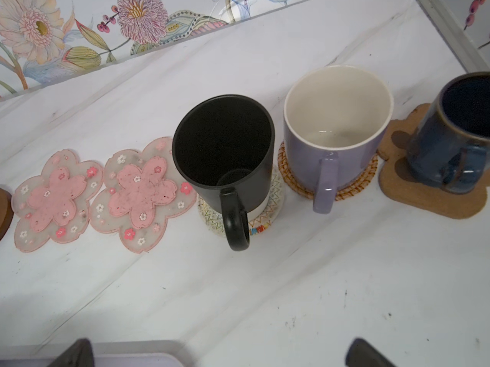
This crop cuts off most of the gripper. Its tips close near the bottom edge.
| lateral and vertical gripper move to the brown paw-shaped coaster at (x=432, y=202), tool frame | Right by 8.5 in, down by 0.9 in. |
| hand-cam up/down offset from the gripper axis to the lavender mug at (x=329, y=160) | Up by 0.9 in. |
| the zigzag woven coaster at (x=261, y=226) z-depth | 11.3 in. |
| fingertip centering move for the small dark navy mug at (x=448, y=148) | Right by 7.4 in, up by 1.3 in. |
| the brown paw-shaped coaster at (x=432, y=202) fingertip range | 10.7 in. |
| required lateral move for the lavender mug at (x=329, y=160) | Right. |
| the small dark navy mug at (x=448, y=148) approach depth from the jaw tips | 5.5 in. |
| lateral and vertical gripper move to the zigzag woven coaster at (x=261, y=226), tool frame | Right by 2.1 in, down by 2.4 in. |
